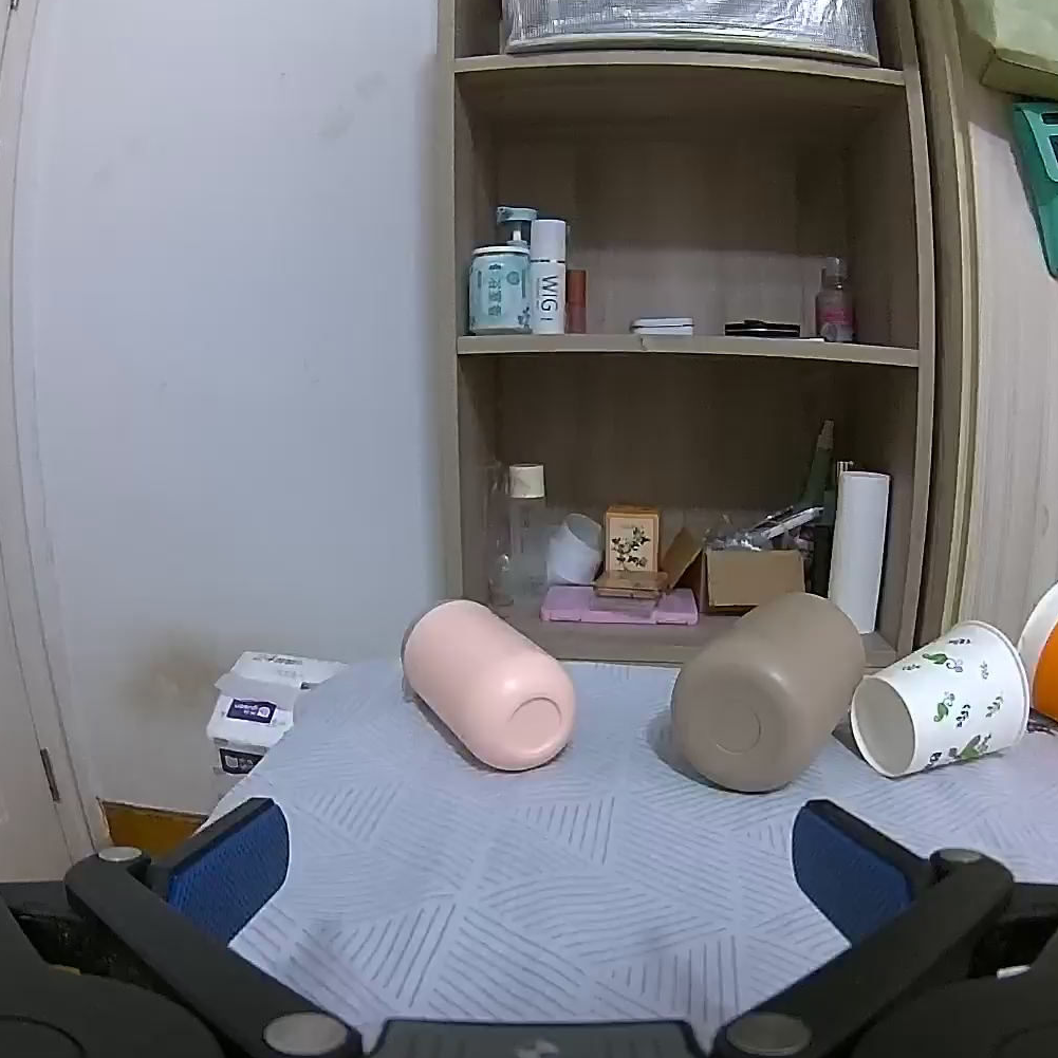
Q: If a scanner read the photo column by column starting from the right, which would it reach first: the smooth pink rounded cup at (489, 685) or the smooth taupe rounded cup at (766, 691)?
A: the smooth taupe rounded cup
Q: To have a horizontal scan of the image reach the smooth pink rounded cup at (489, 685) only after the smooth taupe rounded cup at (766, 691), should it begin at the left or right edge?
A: right
